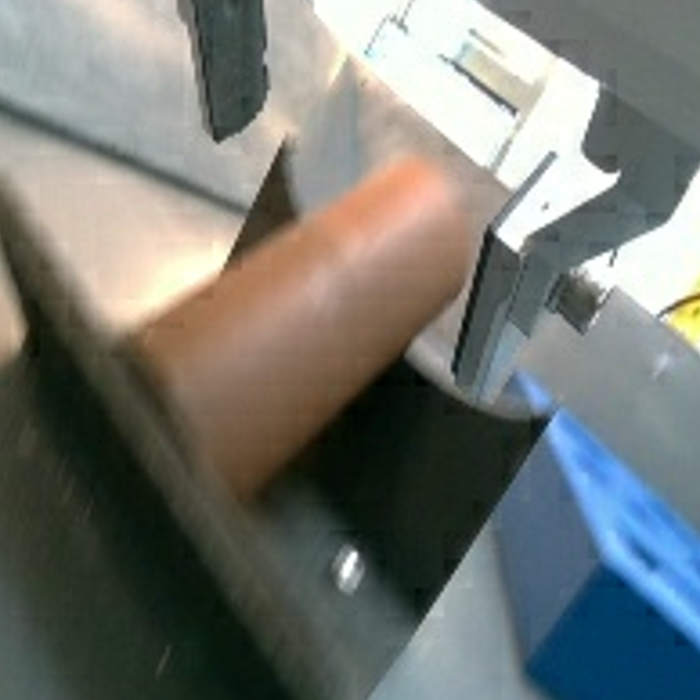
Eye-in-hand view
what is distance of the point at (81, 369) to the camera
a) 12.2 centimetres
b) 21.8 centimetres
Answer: a
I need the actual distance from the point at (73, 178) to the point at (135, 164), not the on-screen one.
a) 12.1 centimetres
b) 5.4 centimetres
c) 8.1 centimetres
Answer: c
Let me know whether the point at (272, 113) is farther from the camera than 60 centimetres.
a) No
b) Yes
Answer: a
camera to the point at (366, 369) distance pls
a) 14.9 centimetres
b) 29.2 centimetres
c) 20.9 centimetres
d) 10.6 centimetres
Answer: a
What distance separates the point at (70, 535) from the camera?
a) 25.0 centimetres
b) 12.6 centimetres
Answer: b
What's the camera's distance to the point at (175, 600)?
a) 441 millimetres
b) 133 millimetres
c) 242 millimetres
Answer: b
